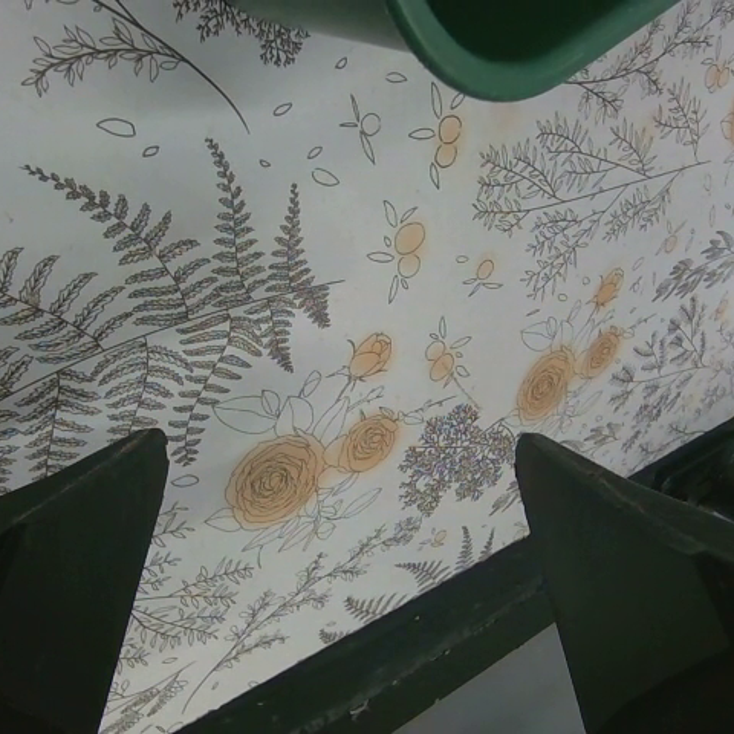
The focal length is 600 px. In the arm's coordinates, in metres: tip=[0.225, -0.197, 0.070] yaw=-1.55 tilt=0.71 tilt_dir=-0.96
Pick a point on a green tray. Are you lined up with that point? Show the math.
Green tray: pixel (496, 49)
Going straight down, the gripper lands at: (241, 361)
Gap right in the picture ≈ 0.010 m
Gap up in the picture ≈ 0.088 m
Picture right, in the arm's axes = (cos(yaw), sin(yaw)) = (cos(-1.55), sin(-1.55)) = (0.021, -1.000)
Picture up, in the arm's axes = (-sin(yaw), cos(yaw)) = (1.000, 0.021)
Move = gap right × picture right + gap up × picture up = 0.010 × (0.021, -1.000) + 0.088 × (1.000, 0.021) = (0.088, -0.008) m
Target = tip + move = (0.225, -0.197) + (0.088, -0.008) = (0.313, -0.205) m
Length of the move = √(0.088² + (-0.008)²) = 0.088 m
Lined up (within 0.02 m)? 0.088 ≥ 0.02, so no
